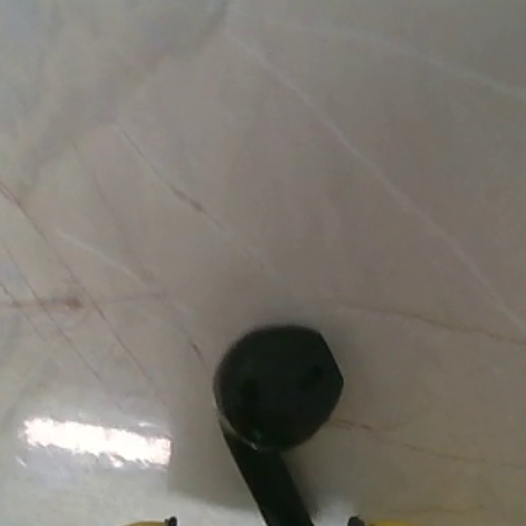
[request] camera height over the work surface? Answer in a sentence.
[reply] It's 3.4 inches up.
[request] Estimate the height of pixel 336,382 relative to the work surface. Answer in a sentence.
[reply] Its height is 0.0 inches.
